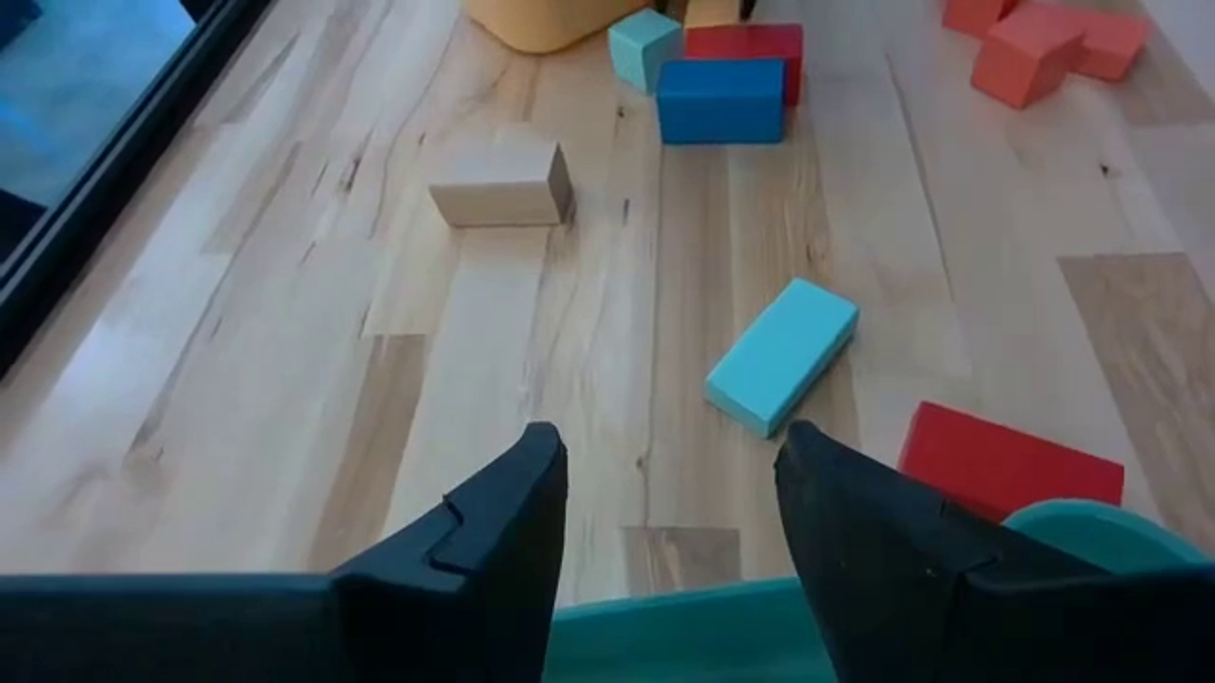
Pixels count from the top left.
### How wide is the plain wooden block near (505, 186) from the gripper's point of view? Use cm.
Something like 4cm.

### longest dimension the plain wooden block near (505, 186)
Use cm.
Roughly 6cm at its longest.

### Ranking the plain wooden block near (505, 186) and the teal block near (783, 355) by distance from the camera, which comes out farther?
Looks like the plain wooden block.

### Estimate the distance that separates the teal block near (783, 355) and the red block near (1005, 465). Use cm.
That's roughly 8cm.

